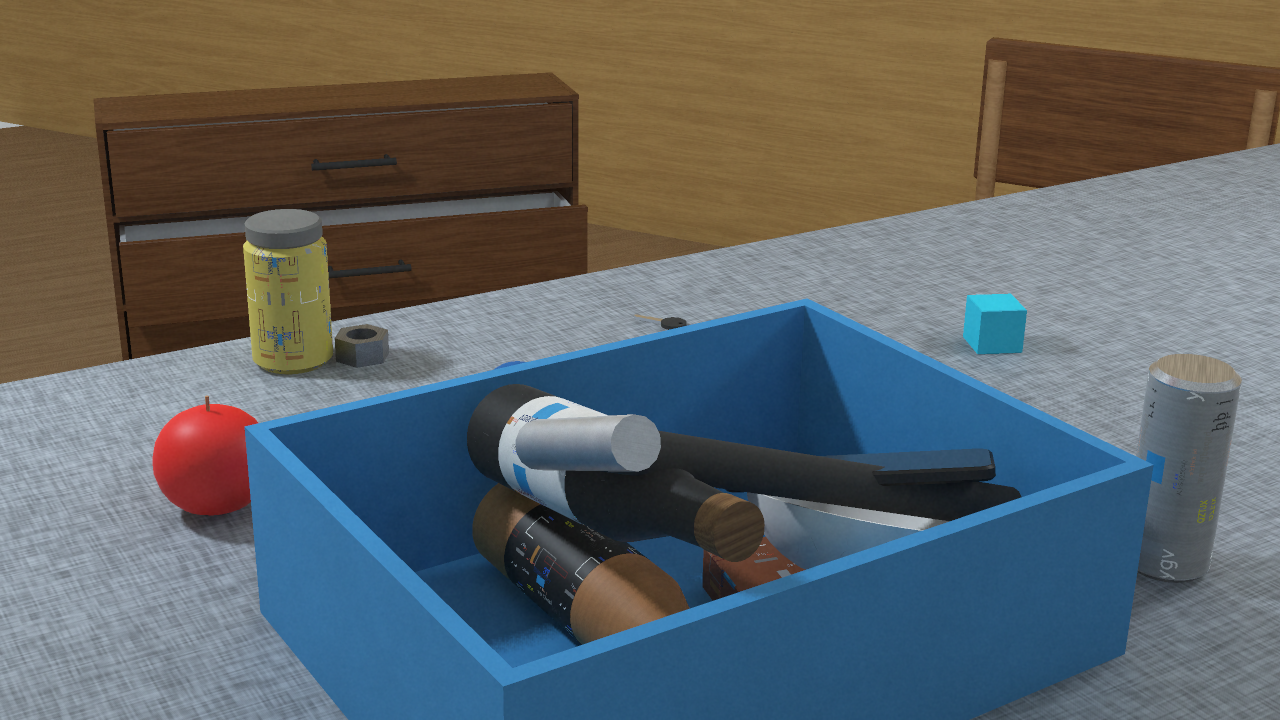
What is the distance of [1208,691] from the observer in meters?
0.90

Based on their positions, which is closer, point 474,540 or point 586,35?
point 474,540

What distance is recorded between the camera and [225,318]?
2.54 meters

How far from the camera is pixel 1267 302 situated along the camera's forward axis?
1466 mm

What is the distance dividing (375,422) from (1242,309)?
2.814 feet

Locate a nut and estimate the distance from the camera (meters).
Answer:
(362, 345), 1.291 meters

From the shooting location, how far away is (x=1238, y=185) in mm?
1812

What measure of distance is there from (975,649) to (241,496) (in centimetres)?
47.6

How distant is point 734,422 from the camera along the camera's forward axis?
1101 mm

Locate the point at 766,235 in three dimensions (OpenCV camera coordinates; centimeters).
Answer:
(31.9, -31.4, 410.6)

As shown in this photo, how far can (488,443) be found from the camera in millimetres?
932

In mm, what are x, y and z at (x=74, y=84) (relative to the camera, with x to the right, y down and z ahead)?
(-1741, -848, 5017)

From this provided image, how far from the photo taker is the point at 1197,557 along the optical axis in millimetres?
994

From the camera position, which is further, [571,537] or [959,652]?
[571,537]

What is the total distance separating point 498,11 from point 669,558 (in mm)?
3408

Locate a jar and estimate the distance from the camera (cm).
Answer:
(288,291), 124.9 cm

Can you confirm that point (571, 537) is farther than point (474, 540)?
No

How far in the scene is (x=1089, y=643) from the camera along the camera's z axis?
905 mm

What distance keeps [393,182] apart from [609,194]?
1.76m
